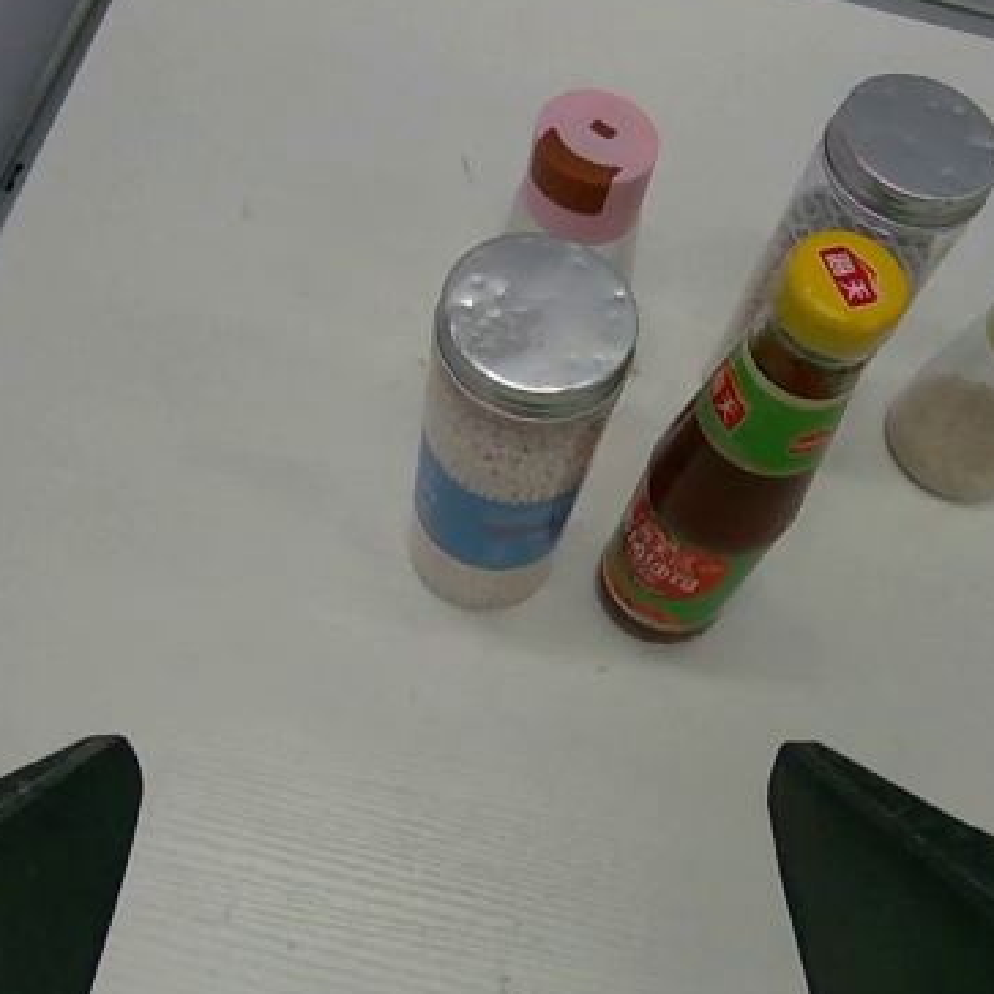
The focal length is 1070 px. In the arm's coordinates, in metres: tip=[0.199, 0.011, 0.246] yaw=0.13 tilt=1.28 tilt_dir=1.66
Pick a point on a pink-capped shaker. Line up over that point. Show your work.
Pink-capped shaker: pixel (593, 154)
Spot straight below the gripper: (391, 956)
Offset right in the picture ≈ 0.057 m
Offset up in the picture ≈ 0.263 m
Picture right, in the arm's axes = (cos(yaw), sin(yaw)) = (cos(0.13), sin(0.13)) = (0.992, 0.130)
Picture up, in the arm's axes = (-sin(yaw), cos(yaw)) = (-0.130, 0.992)
Move = offset right × picture right + offset up × picture up = 0.057 × (0.992, 0.130) + 0.263 × (-0.130, 0.992) = (0.022, 0.268) m
New position = tip + move = (0.199, 0.011) + (0.022, 0.268) = (0.221, 0.279) m
Length of the move = √(0.022² + 0.268²) = 0.269 m
Lined up already (within 0.02 m)? 0.269 ≥ 0.02, so no
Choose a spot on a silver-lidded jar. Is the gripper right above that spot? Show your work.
Silver-lidded jar: pixel (539, 318)
Spot straight below the gripper: (391, 956)
Offset right in the picture ≈ 0.029 m
Offset up in the picture ≈ 0.154 m
Picture right, in the arm's axes = (cos(yaw), sin(yaw)) = (cos(0.13), sin(0.13)) = (0.992, 0.130)
Picture up, in the arm's axes = (-sin(yaw), cos(yaw)) = (-0.130, 0.992)
Move = offset right × picture right + offset up × picture up = 0.029 × (0.992, 0.130) + 0.154 × (-0.130, 0.992) = (0.009, 0.157) m
New position = tip + move = (0.199, 0.011) + (0.009, 0.157) = (0.208, 0.168) m
Length of the move = √(0.009² + 0.157²) = 0.157 m
Lined up (within 0.02 m)? 0.157 ≥ 0.02, so no
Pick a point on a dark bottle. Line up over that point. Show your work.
Dark bottle: pixel (727, 481)
Spot straight below the gripper: (391, 956)
Offset right in the picture ≈ 0.090 m
Offset up in the picture ≈ 0.124 m
Picture right, in the arm's axes = (cos(yaw), sin(yaw)) = (cos(0.13), sin(0.13)) = (0.992, 0.130)
Picture up, in the arm's axes = (-sin(yaw), cos(yaw)) = (-0.130, 0.992)
Move = offset right × picture right + offset up × picture up = 0.090 × (0.992, 0.130) + 0.124 × (-0.130, 0.992) = (0.073, 0.135) m
New position = tip + move = (0.199, 0.011) + (0.073, 0.135) = (0.272, 0.146) m
Length of the move = √(0.073² + 0.135²) = 0.153 m
Lined up already (within 0.02 m)? 0.153 ≥ 0.02, so no
